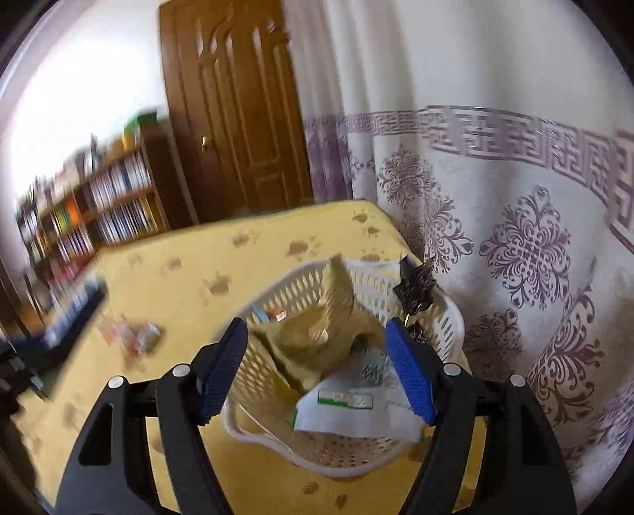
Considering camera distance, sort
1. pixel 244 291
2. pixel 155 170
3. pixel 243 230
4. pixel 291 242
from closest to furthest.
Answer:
pixel 244 291 → pixel 291 242 → pixel 243 230 → pixel 155 170

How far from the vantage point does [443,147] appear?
20.1 cm

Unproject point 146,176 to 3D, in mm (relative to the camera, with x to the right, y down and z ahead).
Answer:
(-971, -474, 1092)

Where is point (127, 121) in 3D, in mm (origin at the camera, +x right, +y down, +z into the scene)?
(-1210, -887, 1021)

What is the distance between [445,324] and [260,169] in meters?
1.326

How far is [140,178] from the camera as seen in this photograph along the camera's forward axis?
3.585 ft

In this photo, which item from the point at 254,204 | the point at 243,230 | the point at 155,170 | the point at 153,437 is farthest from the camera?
the point at 254,204

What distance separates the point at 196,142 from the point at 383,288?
1.415 meters

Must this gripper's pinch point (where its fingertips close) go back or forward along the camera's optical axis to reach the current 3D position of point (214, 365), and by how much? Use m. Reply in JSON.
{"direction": "back", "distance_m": 0.052}

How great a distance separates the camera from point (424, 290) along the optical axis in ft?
0.538

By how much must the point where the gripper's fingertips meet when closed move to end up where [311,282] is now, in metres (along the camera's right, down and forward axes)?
(-0.005, -0.013, 0.115)

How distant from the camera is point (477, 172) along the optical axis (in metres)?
0.181

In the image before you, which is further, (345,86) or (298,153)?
(298,153)

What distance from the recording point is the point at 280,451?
0.100m

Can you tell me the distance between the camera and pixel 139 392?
0.060 m

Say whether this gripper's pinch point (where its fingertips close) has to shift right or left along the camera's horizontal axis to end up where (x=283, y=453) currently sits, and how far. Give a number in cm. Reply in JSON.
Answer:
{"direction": "left", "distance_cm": 1.8}

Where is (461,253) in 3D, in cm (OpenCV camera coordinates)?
(16.1, -0.6, 23.3)

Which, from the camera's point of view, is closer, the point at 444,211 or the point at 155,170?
the point at 444,211

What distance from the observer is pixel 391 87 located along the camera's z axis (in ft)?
1.189

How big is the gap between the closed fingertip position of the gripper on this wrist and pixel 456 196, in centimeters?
19.4

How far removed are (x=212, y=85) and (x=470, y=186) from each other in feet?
4.621

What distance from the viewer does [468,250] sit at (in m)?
0.225

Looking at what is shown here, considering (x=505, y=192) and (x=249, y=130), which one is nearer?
(x=505, y=192)

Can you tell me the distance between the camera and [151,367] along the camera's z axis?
0.765 feet

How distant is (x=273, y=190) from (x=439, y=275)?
1.224m

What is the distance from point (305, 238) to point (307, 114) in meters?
0.734

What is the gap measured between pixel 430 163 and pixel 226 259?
35.9 centimetres
